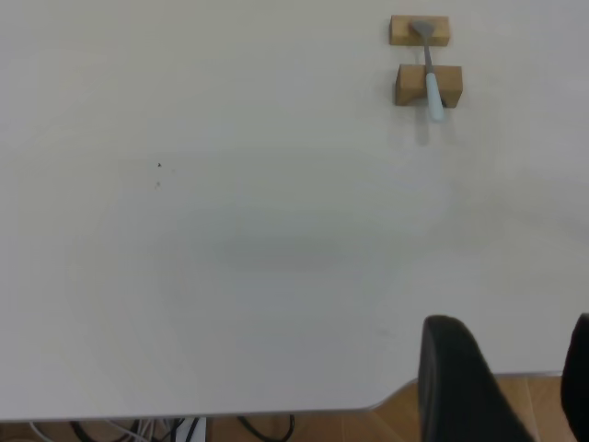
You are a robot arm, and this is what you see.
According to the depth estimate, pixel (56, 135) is 56.4cm from the camera.
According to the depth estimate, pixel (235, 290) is 49.2cm from the camera.
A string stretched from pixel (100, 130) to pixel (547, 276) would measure 44.4cm.
